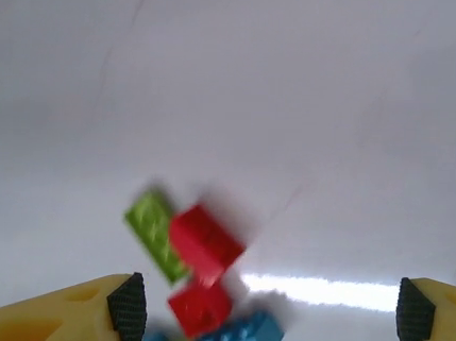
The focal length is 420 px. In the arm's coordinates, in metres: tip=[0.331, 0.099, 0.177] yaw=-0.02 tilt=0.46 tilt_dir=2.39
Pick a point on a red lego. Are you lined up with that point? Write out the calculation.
Red lego: at (202, 307)
Going straight down, the gripper lands at: (367, 160)
Gap right in the picture ≈ -0.102 m
Gap up in the picture ≈ -0.106 m
Picture right, in the arm's axes = (cos(yaw), sin(yaw)) = (cos(-0.02), sin(-0.02)) = (1.000, -0.020)
Picture up, in the arm's axes = (-sin(yaw), cos(yaw)) = (0.020, 1.000)
Move = gap right × picture right + gap up × picture up = -0.102 × (1.000, -0.020) + (-0.106) × (0.020, 1.000) = (-0.104, -0.104) m
Goal = tip + move = (0.331, 0.099) + (-0.104, -0.104) = (0.227, -0.005) m
Length of the move = √((-0.104)² + (-0.104)²) = 0.147 m
Lined up (within 0.02 m)? 0.147 ≥ 0.02, so no
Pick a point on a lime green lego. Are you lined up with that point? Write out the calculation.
Lime green lego: at (148, 217)
Going straight down, the gripper lands at: (367, 160)
Gap right in the picture ≈ -0.151 m
Gap up in the picture ≈ -0.052 m
Picture right, in the arm's axes = (cos(yaw), sin(yaw)) = (cos(-0.02), sin(-0.02)) = (1.000, -0.020)
Picture up, in the arm's axes = (-sin(yaw), cos(yaw)) = (0.020, 1.000)
Move = gap right × picture right + gap up × picture up = -0.151 × (1.000, -0.020) + (-0.052) × (0.020, 1.000) = (-0.152, -0.049) m
Goal = tip + move = (0.331, 0.099) + (-0.152, -0.049) = (0.179, 0.050) m
Length of the move = √((-0.152)² + (-0.049)²) = 0.160 m
Lined up (within 0.02 m)? 0.160 ≥ 0.02, so no
